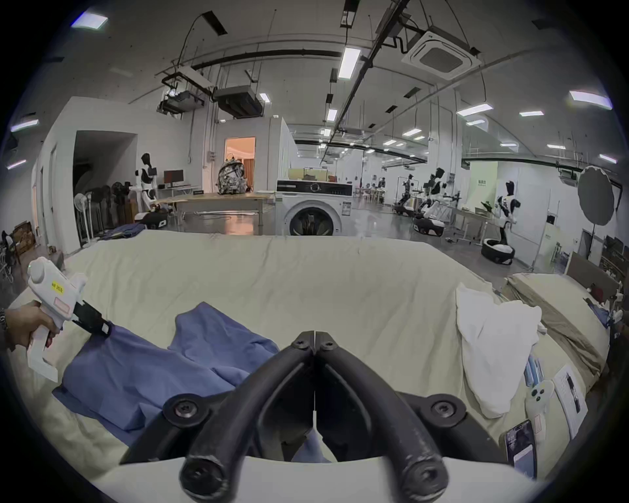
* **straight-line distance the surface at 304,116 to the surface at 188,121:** 463 cm.
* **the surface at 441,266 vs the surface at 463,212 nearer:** The surface at 441,266.
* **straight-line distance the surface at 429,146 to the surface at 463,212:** 340 cm.
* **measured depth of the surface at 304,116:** 654 cm.
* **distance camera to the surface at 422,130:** 585 cm.
